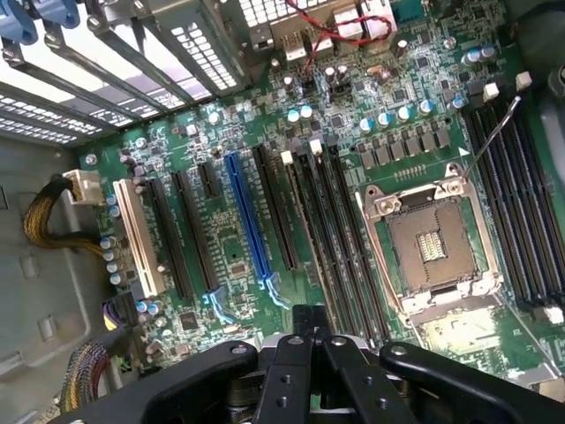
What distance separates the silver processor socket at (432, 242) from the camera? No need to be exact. 9 inches
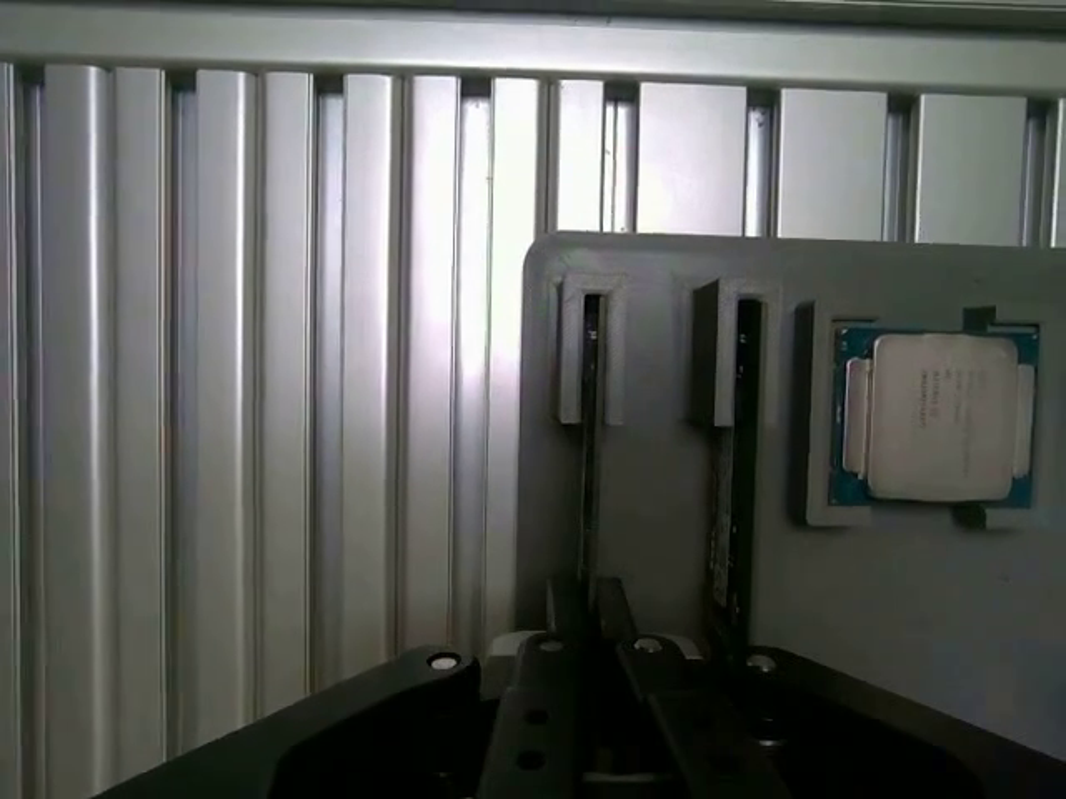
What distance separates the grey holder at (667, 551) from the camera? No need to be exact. 7 inches
